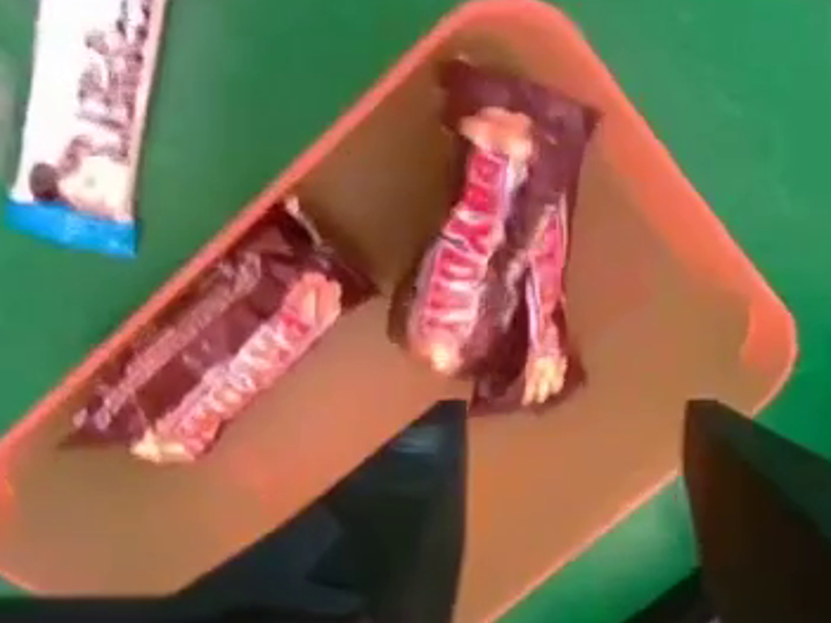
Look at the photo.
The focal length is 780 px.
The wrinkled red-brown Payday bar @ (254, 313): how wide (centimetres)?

~3.2 cm.

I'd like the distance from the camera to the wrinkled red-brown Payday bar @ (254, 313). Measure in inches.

~8.3 in.

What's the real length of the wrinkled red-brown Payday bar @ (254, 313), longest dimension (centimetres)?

~7.8 cm.

